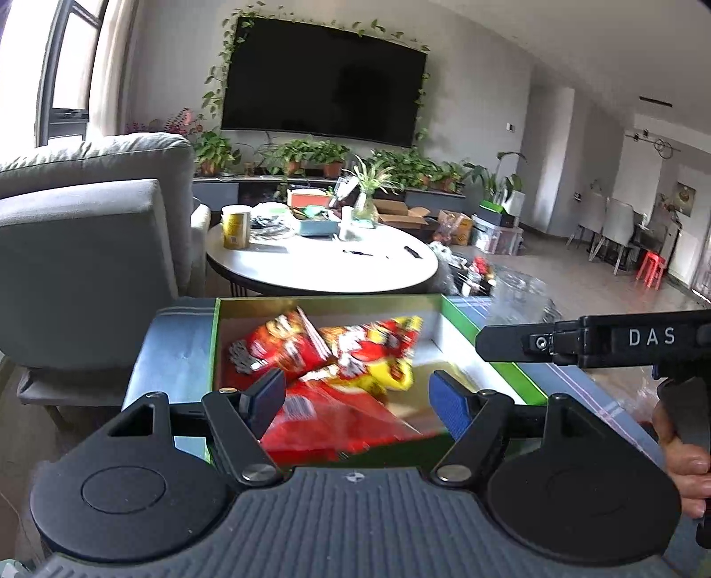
(1) Relative to the camera, is the spot at column 263, row 148 nearer than the grey armchair at column 79, row 249?
1) Yes
2) No
Solution: 2)
(2) Tell me the distance from the viewpoint to the red-and-yellow bag at column 378, row 351.
1) 0.6 metres
2) 0.3 metres
Solution: 2)
(3) Let me know how far beyond the spot at column 179, row 354 the spot at column 463, row 52 sits along the viewing direction.
1) 1.9 metres
2) 1.3 metres
Solution: 1)
(4) Determine whether the larger red bag at column 328, row 423 or the round white table at column 319, row 267 is closer to the camera.
1) the round white table
2) the larger red bag
Solution: 2)
